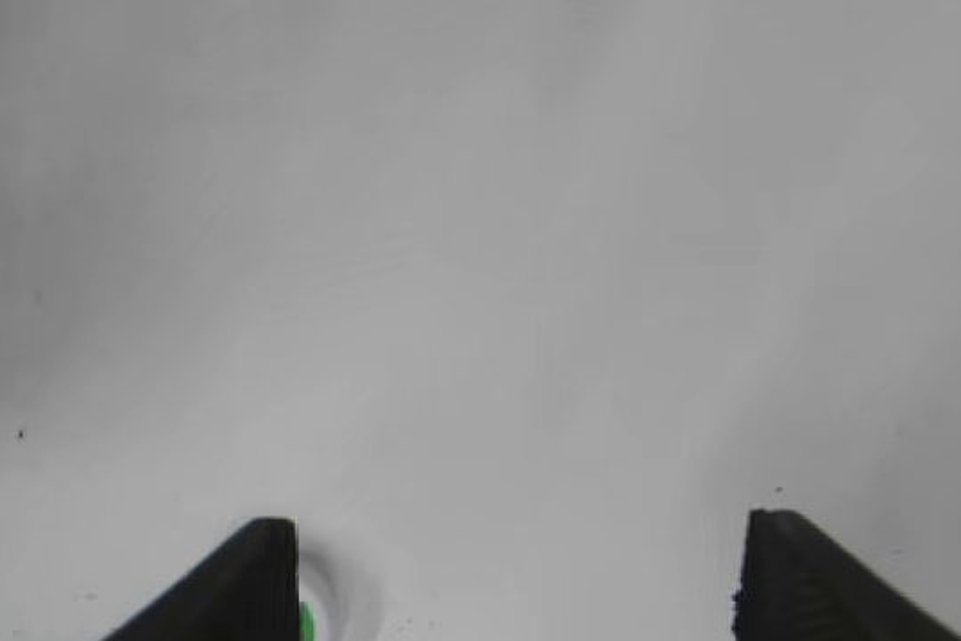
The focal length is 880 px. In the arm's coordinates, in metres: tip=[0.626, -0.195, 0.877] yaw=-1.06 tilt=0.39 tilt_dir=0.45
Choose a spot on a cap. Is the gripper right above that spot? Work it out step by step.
Cap: at (324, 616)
Going straight down, the gripper lands at: (507, 486)
Gap right in the picture ≈ -0.044 m
Gap up in the picture ≈ -0.031 m
Picture right, in the arm's axes = (cos(yaw), sin(yaw)) = (cos(-1.06), sin(-1.06)) = (0.489, -0.872)
Picture up, in the arm's axes = (-sin(yaw), cos(yaw)) = (0.872, 0.489)
Move = gap right × picture right + gap up × picture up = -0.044 × (0.489, -0.872) + (-0.031) × (0.872, 0.489) = (-0.049, 0.023) m
Target = tip + move = (0.626, -0.195) + (-0.049, 0.023) = (0.577, -0.172) m
Length of the move = √((-0.049)² + 0.023²) = 0.054 m
Lined up (within 0.02 m)? 0.054 ≥ 0.02, so no
